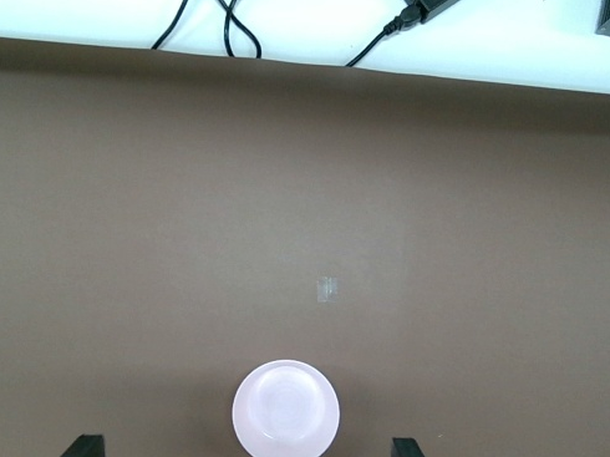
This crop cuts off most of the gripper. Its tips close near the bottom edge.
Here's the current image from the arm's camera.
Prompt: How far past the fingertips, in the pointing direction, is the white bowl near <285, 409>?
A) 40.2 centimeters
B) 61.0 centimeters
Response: A

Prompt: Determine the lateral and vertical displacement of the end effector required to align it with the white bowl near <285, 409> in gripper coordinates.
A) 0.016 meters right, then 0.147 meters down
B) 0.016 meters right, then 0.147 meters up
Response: A

